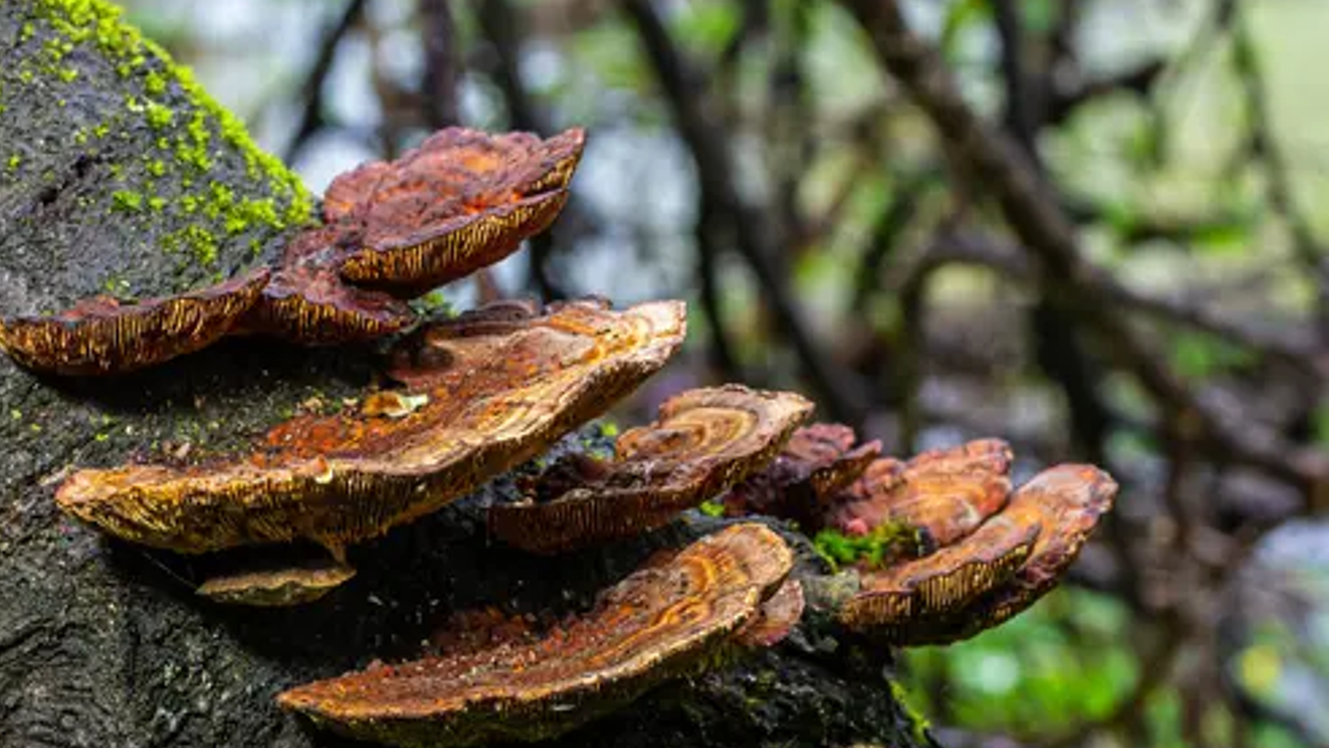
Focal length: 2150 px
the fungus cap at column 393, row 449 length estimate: 8 cm
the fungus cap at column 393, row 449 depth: 30 cm
